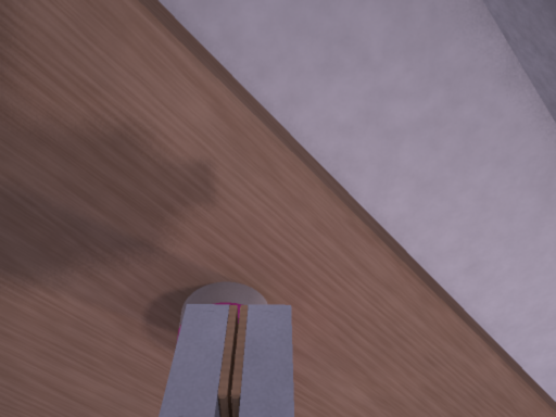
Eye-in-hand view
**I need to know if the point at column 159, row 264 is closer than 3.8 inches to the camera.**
No

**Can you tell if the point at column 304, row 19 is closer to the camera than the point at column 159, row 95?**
No

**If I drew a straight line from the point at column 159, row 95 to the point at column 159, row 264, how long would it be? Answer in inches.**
3.3 inches

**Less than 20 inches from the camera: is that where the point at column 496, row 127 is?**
No

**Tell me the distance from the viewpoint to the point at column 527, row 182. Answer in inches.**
40.5 inches

